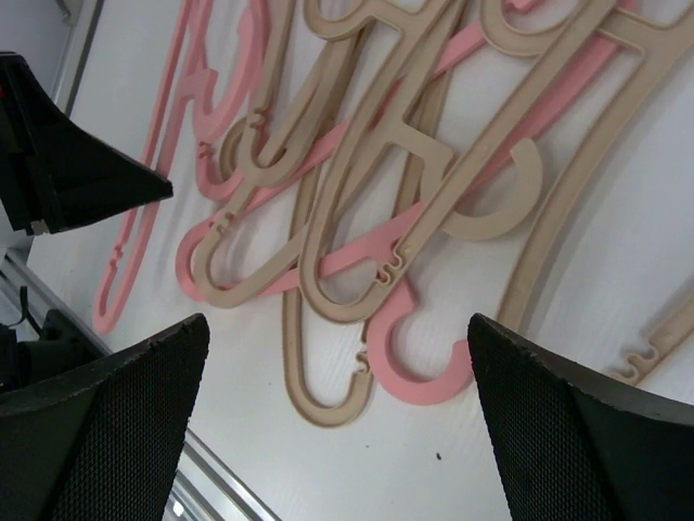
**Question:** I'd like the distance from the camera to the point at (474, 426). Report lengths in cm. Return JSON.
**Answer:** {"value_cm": 27.9}

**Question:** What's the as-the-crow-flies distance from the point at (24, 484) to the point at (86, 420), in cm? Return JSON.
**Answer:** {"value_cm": 1.5}

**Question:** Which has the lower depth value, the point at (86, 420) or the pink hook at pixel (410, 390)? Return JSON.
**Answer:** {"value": "point at (86, 420)"}

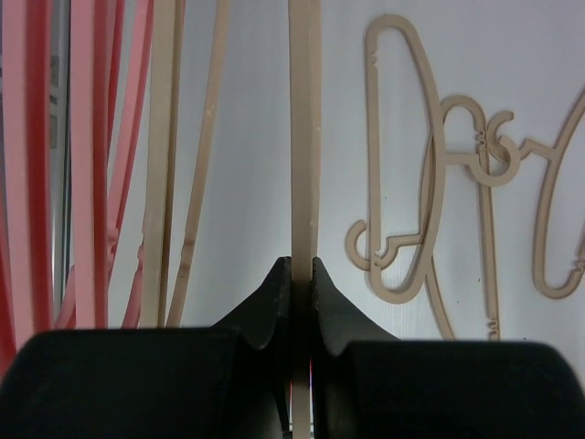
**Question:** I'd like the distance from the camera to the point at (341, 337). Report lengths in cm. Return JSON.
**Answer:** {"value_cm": 7.2}

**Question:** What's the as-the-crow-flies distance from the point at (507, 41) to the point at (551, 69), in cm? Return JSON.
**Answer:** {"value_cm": 8.3}

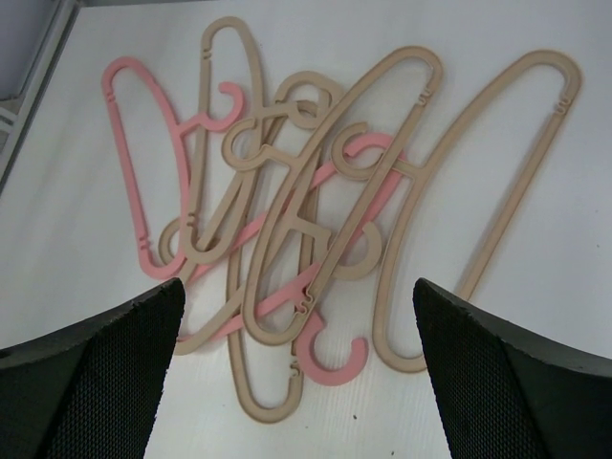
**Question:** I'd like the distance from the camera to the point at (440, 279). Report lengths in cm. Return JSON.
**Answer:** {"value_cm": 41.9}

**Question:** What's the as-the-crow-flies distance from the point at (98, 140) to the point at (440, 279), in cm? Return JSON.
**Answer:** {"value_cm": 58.3}

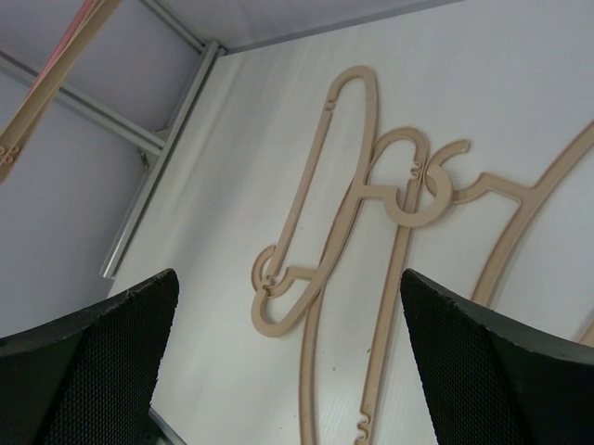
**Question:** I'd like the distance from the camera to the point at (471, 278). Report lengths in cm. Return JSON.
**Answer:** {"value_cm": 36.0}

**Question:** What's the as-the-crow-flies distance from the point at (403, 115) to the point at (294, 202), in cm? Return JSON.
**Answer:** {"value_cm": 19.3}

